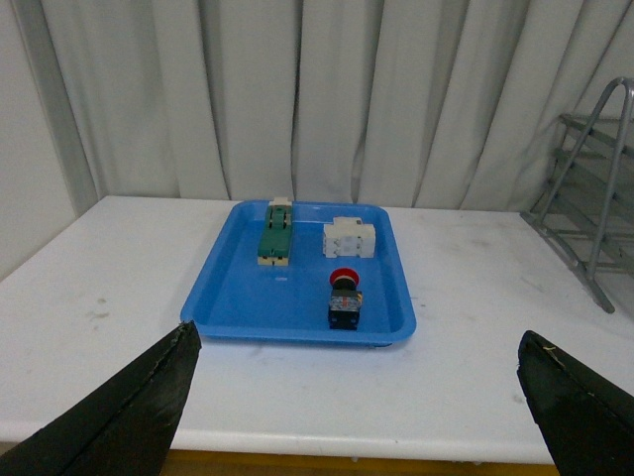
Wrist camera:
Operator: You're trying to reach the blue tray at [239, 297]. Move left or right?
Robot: Left.
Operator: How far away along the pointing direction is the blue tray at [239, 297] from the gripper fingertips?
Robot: 33.3cm.
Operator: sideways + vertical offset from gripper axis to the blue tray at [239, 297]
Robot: 10.9cm left, then 24.7cm down.
